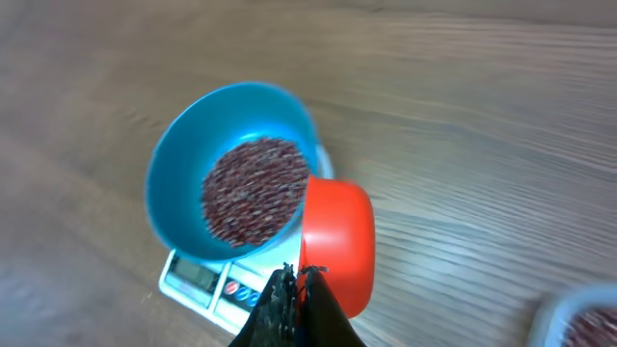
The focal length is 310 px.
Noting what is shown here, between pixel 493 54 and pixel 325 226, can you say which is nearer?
pixel 325 226

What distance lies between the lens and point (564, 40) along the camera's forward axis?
330mm

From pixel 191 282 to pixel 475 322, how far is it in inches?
10.84

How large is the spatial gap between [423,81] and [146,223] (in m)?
0.385

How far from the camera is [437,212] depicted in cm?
30.4

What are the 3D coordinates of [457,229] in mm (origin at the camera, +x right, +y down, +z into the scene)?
(142, 54, 293)

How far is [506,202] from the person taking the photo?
0.947 feet

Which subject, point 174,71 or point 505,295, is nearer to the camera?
point 505,295

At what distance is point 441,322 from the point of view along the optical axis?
270 millimetres

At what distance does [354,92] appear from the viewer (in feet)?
1.256

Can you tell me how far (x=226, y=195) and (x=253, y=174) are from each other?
3.4 centimetres

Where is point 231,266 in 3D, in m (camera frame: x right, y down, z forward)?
(-0.077, 0.098, 0.323)

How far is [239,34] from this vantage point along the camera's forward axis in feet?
1.590

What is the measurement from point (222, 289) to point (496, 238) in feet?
0.877

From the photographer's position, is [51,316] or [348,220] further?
[51,316]

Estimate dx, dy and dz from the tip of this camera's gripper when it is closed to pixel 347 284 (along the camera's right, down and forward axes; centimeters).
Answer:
(1.6, 0.7, 2.2)

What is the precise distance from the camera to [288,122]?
31.7 centimetres

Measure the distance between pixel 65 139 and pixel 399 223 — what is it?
21.43 inches

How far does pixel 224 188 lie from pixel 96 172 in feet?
0.876

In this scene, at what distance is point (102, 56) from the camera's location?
0.575 meters

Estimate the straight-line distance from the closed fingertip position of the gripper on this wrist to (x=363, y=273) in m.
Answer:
0.032

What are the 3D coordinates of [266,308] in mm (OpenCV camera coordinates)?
(-9, 30, 68)

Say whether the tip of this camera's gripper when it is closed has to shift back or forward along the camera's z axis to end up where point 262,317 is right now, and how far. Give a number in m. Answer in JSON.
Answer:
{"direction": "back", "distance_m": 0.031}

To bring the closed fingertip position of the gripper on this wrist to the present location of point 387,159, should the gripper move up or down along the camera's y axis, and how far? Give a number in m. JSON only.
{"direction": "up", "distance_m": 0.048}

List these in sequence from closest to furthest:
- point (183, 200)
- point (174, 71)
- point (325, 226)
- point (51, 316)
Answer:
point (325, 226)
point (183, 200)
point (51, 316)
point (174, 71)

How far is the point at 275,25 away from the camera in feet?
1.537

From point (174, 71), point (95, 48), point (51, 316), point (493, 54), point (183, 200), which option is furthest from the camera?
point (95, 48)
